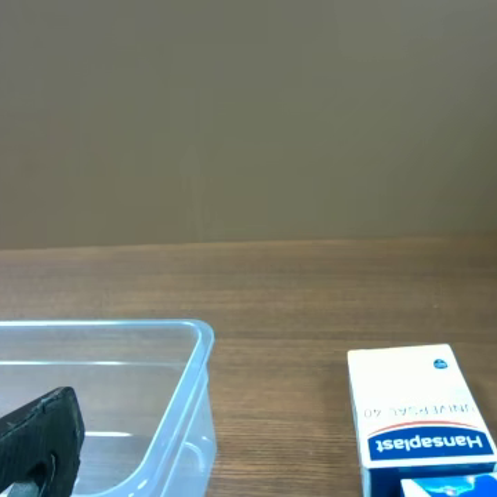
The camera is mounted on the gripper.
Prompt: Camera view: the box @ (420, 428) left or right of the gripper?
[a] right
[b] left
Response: [a]

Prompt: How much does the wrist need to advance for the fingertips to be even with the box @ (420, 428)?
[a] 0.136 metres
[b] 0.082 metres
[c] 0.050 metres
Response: [a]

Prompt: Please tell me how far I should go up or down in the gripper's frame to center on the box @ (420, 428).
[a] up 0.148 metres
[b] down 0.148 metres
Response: [b]

